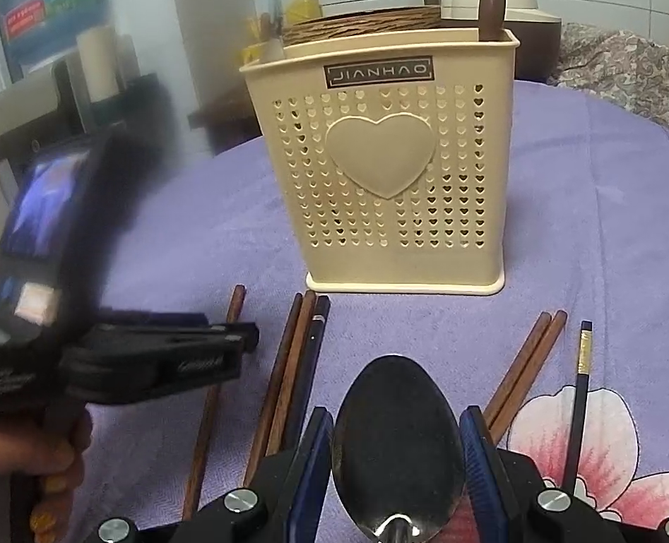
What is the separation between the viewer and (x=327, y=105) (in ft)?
0.692

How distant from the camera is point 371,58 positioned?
18.9 cm

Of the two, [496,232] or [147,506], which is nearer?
[147,506]

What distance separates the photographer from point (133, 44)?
0.920 metres

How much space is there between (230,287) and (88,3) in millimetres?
973

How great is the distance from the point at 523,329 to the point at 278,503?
0.644 feet

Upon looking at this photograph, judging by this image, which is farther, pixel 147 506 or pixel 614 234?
pixel 614 234

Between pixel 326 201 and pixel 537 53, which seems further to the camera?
pixel 537 53

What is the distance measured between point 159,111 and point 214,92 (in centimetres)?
15.3

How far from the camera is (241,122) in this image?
95.5 cm

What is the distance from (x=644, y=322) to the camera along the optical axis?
0.695 ft

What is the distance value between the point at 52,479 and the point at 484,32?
0.309 metres

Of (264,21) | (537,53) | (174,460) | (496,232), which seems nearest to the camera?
(174,460)

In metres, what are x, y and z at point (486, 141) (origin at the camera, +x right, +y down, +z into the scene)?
(0.074, -0.066, 0.201)

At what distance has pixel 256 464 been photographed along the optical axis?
0.636 ft

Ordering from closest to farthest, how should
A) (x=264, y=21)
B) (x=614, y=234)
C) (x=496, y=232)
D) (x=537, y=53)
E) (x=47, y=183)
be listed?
(x=47, y=183)
(x=496, y=232)
(x=614, y=234)
(x=537, y=53)
(x=264, y=21)

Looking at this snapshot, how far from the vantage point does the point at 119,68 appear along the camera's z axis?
0.798m

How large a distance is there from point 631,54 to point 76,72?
1.115m

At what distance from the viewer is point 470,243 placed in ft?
0.799

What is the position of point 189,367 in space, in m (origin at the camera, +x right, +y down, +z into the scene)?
(-0.057, 0.036, 0.160)

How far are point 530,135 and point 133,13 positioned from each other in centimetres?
98.4

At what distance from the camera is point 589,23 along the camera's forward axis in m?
0.929

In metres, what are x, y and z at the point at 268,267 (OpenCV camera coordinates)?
(-0.050, -0.003, 0.328)
